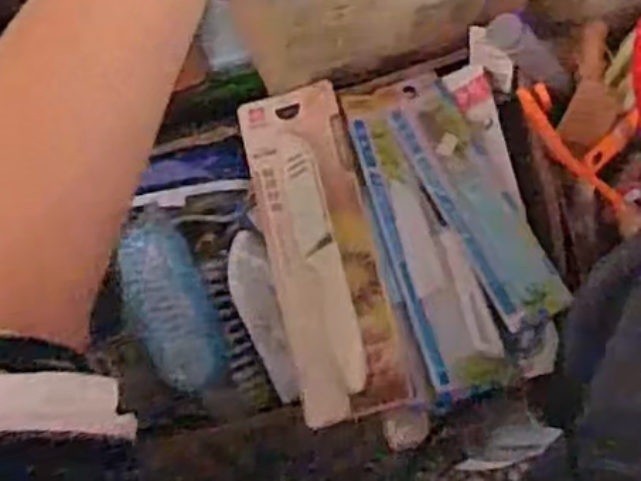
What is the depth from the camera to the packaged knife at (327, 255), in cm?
67.5
